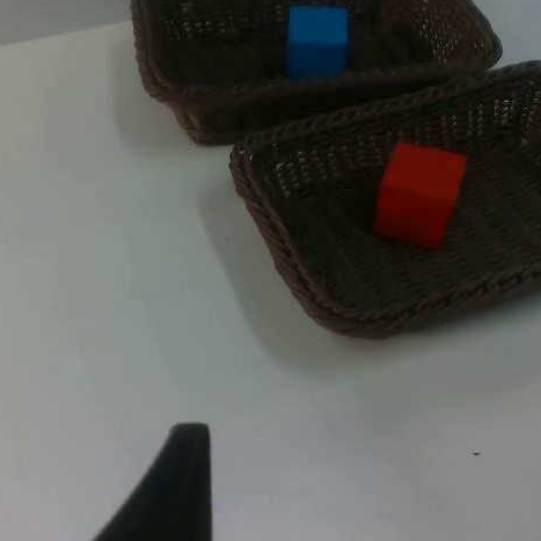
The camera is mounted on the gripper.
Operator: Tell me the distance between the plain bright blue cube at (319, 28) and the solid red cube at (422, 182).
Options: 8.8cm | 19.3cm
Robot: 19.3cm
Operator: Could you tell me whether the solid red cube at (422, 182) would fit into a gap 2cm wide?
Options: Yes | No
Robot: No
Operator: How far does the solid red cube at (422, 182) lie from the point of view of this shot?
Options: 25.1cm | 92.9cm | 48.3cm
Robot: 48.3cm
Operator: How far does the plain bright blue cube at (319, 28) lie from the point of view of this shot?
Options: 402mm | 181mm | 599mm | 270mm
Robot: 599mm
